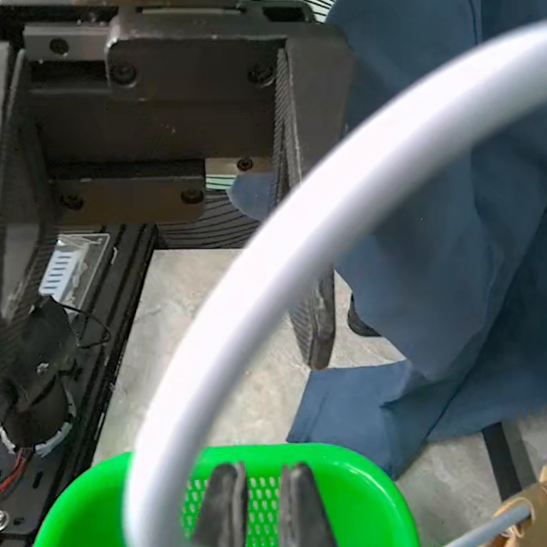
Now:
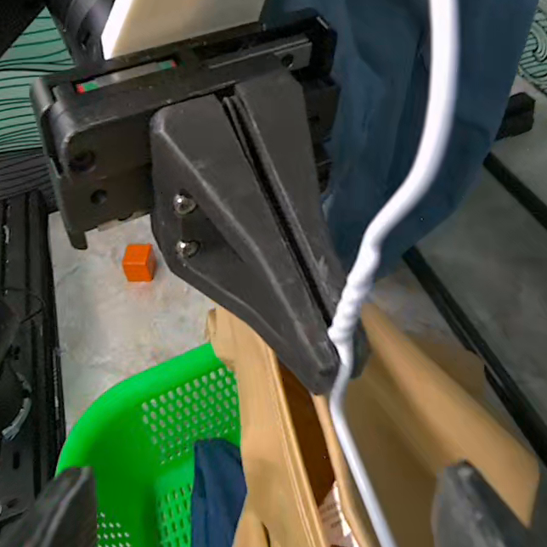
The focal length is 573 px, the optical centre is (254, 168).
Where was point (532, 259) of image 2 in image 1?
out of view
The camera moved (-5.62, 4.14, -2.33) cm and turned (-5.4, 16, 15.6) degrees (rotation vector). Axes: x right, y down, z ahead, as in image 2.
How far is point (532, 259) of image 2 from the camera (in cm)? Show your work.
In image 1: out of view, so can't triangulate
Estimated depth ~ 62.2 cm
